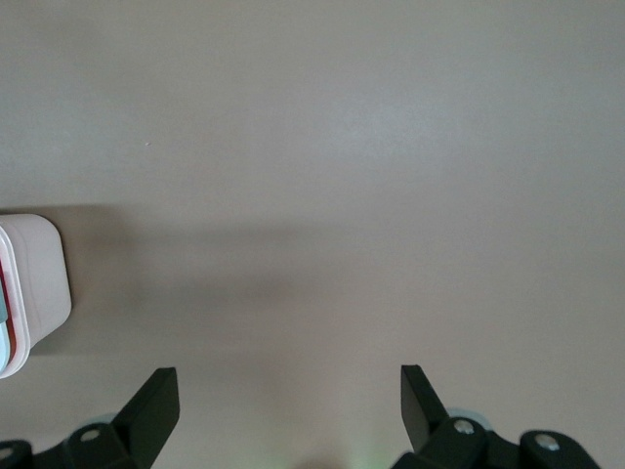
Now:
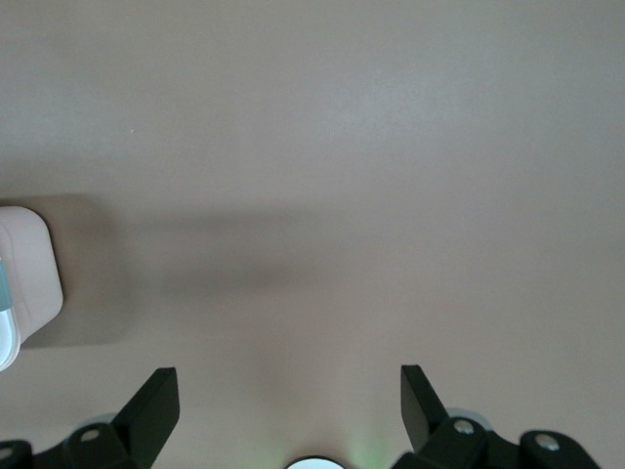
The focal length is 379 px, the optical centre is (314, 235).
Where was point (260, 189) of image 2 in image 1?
[269, 202]
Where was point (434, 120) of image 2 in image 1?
[438, 140]
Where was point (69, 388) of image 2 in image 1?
[73, 396]
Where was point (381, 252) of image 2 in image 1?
[386, 266]
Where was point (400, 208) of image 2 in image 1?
[405, 224]
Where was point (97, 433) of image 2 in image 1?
on the gripper
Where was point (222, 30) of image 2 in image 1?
[236, 51]
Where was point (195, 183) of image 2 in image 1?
[206, 195]
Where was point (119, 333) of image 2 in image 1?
[125, 342]
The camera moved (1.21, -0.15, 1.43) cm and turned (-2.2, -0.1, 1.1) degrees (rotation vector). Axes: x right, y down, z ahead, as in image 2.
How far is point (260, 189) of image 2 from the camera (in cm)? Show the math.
In image 1: (269, 202)
Lens distortion: small
Without the rotation = (269, 202) rotated by (2.2, 0.1, -1.1) degrees = (269, 188)
Shift in x = 269 - 260 = 9 px, too small to triangulate
Depth ≈ 58.5 cm
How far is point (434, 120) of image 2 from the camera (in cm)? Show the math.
In image 1: (438, 140)
Lens distortion: small
Without the rotation = (438, 140) rotated by (2.2, 0.1, -1.1) degrees = (438, 122)
Shift in x = 438 - 434 = 4 px, too small to triangulate
Depth ≈ 55.5 cm
